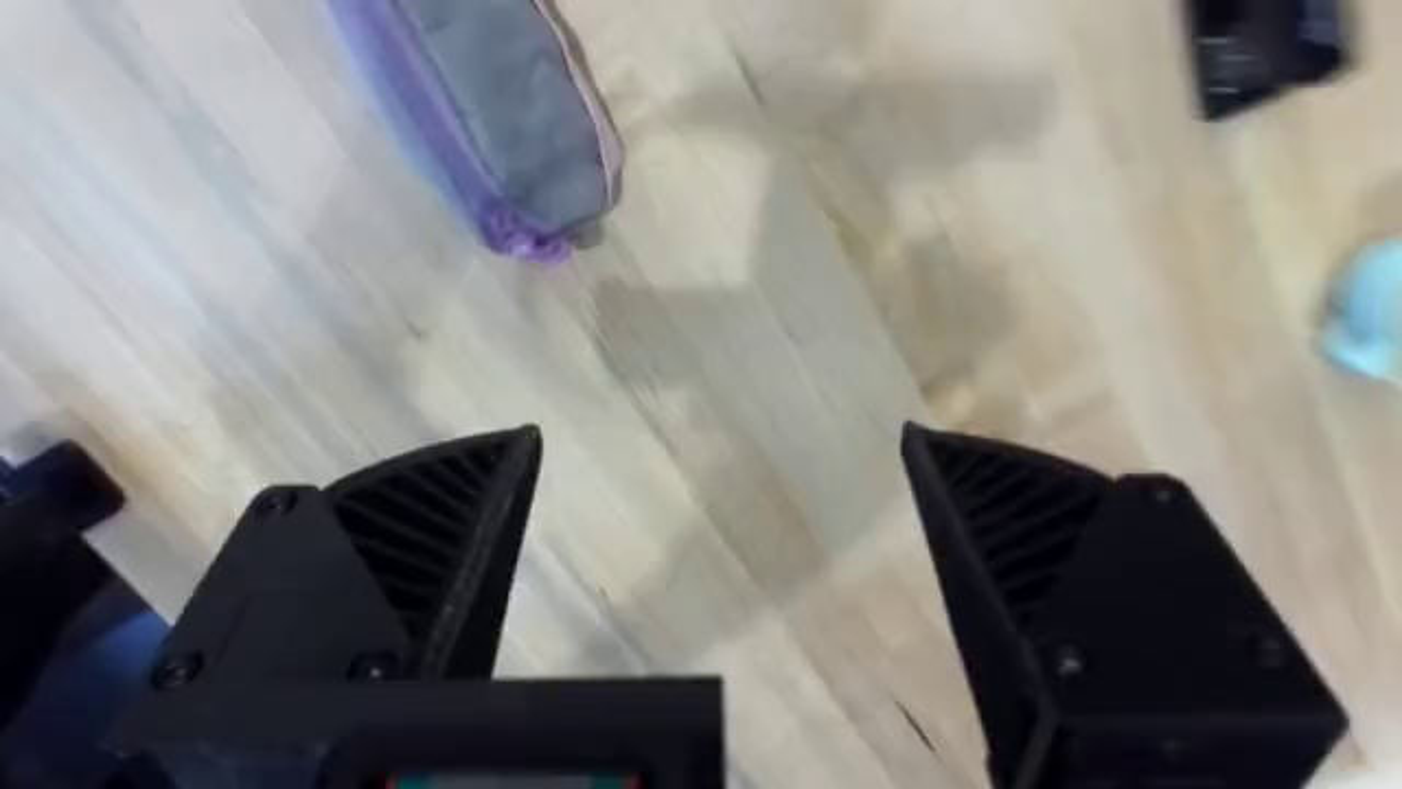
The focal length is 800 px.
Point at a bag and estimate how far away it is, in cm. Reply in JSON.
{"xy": [502, 110], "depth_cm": 30.1}
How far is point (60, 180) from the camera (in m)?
0.390
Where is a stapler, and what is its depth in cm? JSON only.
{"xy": [1258, 44], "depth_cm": 32.9}
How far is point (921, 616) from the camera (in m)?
0.481
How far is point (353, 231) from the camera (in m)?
0.399
